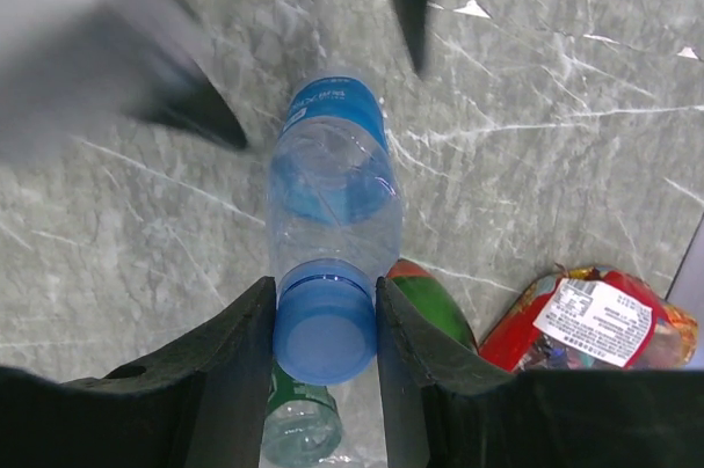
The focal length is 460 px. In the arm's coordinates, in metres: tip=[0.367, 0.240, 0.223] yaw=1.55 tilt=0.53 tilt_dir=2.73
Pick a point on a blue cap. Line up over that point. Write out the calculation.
Blue cap: pixel (326, 322)
Where the gripper would land: (325, 289)
Error right in the image ≈ -0.003 m
Error up in the image ≈ 0.000 m
Image right, in the arm's axes = (cos(yaw), sin(yaw)) = (cos(1.55), sin(1.55)) = (0.021, 1.000)
Image up, in the arm's axes = (-sin(yaw), cos(yaw)) = (-1.000, 0.021)
Move = error right * image right + error up * image up = -0.003 * (0.021, 1.000) + 0.000 * (-1.000, 0.021) = (0.000, -0.003) m
Target = tip + move = (0.367, 0.240) + (0.000, -0.003) = (0.367, 0.237) m
Length of the move = sqrt(0.000^2 + (-0.003)^2) = 0.003 m
Already lined up (within 0.02 m)? 0.003 < 0.02, so yes
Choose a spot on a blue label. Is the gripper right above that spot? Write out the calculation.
Blue label: pixel (334, 96)
Where the gripper would land: (325, 289)
Error right in the image ≈ 0.029 m
Error up in the image ≈ 0.048 m
Image right, in the arm's axes = (cos(yaw), sin(yaw)) = (cos(1.55), sin(1.55)) = (0.021, 1.000)
Image up, in the arm's axes = (-sin(yaw), cos(yaw)) = (-1.000, 0.021)
Move = error right * image right + error up * image up = 0.029 * (0.021, 1.000) + 0.048 * (-1.000, 0.021) = (-0.047, 0.030) m
Target = tip + move = (0.367, 0.240) + (-0.047, 0.030) = (0.320, 0.270) m
Length of the move = sqrt((-0.047)^2 + 0.030^2) = 0.056 m
Lined up (within 0.02 m)? 0.056 >= 0.02, so no
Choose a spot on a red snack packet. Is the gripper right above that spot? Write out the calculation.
Red snack packet: pixel (596, 316)
Where the gripper would land: (325, 289)
Error right in the image ≈ 0.256 m
Error up in the image ≈ -0.136 m
Image right, in the arm's axes = (cos(yaw), sin(yaw)) = (cos(1.55), sin(1.55)) = (0.021, 1.000)
Image up, in the arm's axes = (-sin(yaw), cos(yaw)) = (-1.000, 0.021)
Move = error right * image right + error up * image up = 0.256 * (0.021, 1.000) + (-0.136) * (-1.000, 0.021) = (0.141, 0.253) m
Target = tip + move = (0.367, 0.240) + (0.141, 0.253) = (0.508, 0.493) m
Length of the move = sqrt(0.141^2 + 0.253^2) = 0.290 m
Lined up (within 0.02 m)? 0.290 >= 0.02, so no
